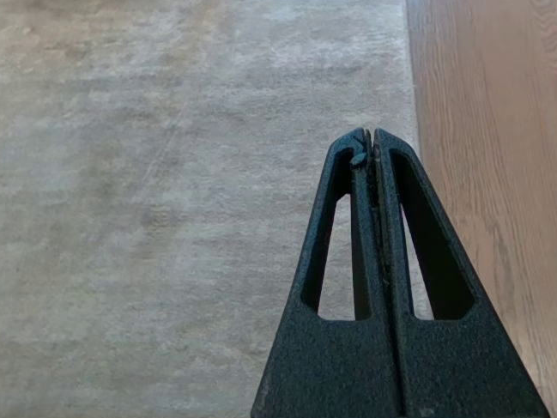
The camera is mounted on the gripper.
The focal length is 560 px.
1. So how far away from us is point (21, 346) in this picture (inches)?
That's 33 in.
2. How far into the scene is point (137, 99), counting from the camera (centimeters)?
Maybe 110 cm.
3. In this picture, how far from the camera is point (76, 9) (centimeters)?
Around 131 cm.
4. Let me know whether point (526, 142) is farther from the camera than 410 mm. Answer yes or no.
Yes.
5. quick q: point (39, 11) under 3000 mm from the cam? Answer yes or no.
Yes.
